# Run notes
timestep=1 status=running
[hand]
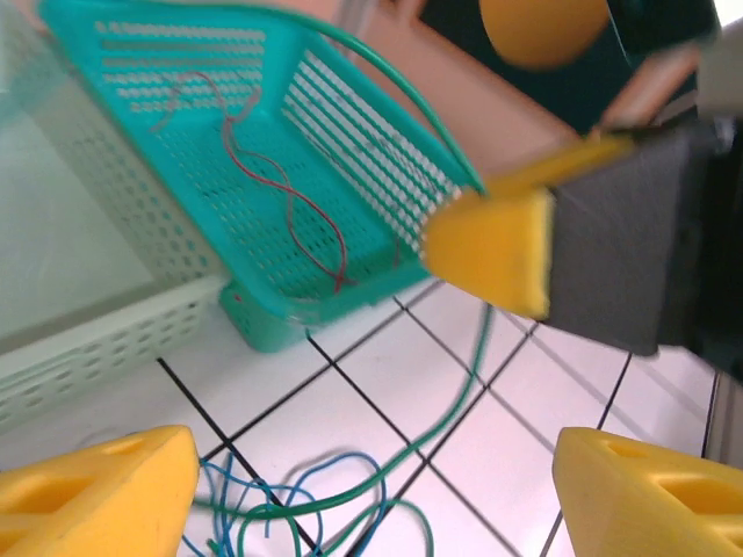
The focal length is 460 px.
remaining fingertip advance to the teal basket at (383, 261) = 34 cm
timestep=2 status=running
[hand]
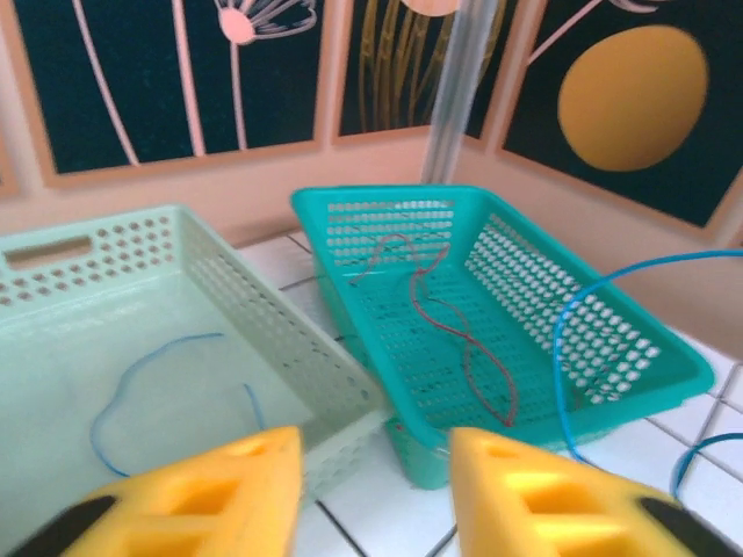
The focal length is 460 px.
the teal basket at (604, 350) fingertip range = 39 cm
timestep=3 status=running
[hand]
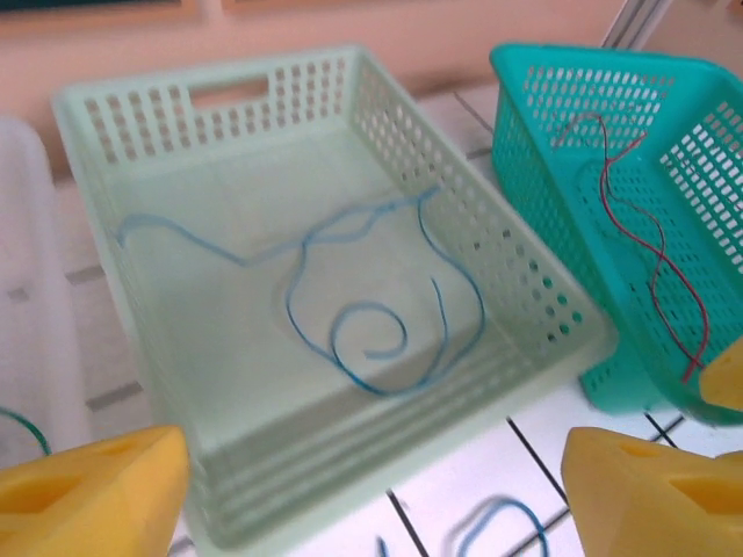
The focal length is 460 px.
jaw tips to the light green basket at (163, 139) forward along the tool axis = 32 cm
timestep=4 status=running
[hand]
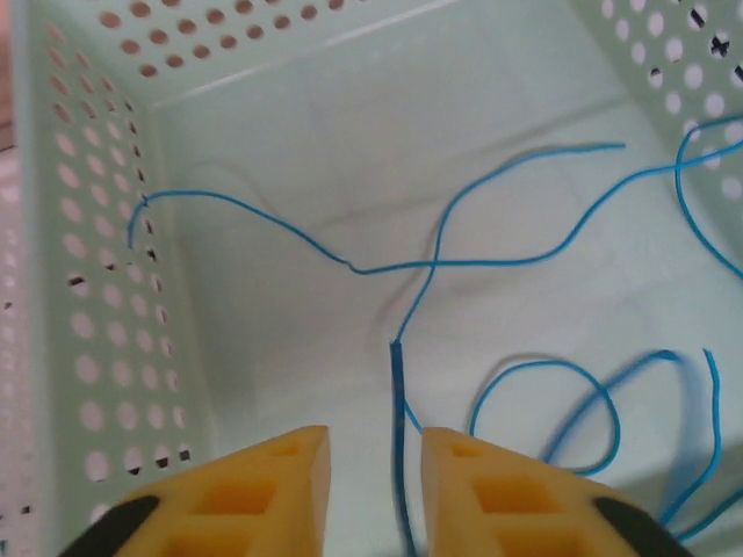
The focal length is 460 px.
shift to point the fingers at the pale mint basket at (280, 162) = left 5 cm and up 2 cm
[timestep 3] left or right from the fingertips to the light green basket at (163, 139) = left
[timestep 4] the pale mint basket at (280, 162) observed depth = 23 cm
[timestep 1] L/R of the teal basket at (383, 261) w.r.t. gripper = right
